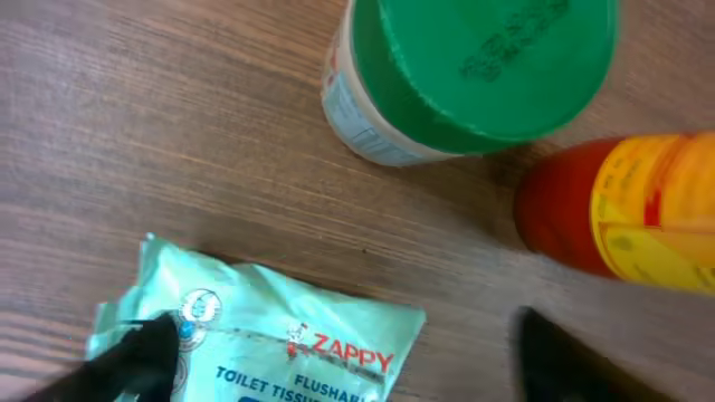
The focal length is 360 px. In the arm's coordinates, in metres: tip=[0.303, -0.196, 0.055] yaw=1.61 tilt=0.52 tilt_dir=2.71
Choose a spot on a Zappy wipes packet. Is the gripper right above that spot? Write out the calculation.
Zappy wipes packet: pixel (292, 342)
Spot straight below the gripper: (323, 286)
Offset right in the picture: about -0.013 m
Offset up in the picture: about -0.019 m
Picture right, in the arm's axes = (cos(yaw), sin(yaw)) = (cos(1.61), sin(1.61)) = (-0.039, 0.999)
Picture up, in the arm's axes = (-sin(yaw), cos(yaw)) = (-0.999, -0.039)
Move = offset right * picture right + offset up * picture up = -0.013 * (-0.039, 0.999) + (-0.019) * (-0.999, -0.039) = (0.019, -0.012) m
Goal = tip + move = (0.303, -0.196) + (0.019, -0.012) = (0.322, -0.208) m
Distance to move = sqrt(0.019^2 + (-0.012)^2) = 0.022 m
Lined up (within 0.02 m)? 0.022 >= 0.02, so no
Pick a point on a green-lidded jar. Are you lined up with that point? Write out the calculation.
Green-lidded jar: pixel (460, 76)
Spot straight below the gripper: (323, 286)
Offset right in the picture: about 0.021 m
Offset up in the picture: about 0.063 m
Picture right, in the arm's axes = (cos(yaw), sin(yaw)) = (cos(1.61), sin(1.61)) = (-0.039, 0.999)
Picture up, in the arm's axes = (-sin(yaw), cos(yaw)) = (-0.999, -0.039)
Move = offset right * picture right + offset up * picture up = 0.021 * (-0.039, 0.999) + 0.063 * (-0.999, -0.039) = (-0.064, 0.019) m
Goal = tip + move = (0.303, -0.196) + (-0.064, 0.019) = (0.239, -0.177) m
Distance to move = sqrt((-0.064)^2 + 0.019^2) = 0.067 m
Lined up (within 0.02 m)? 0.067 >= 0.02, so no
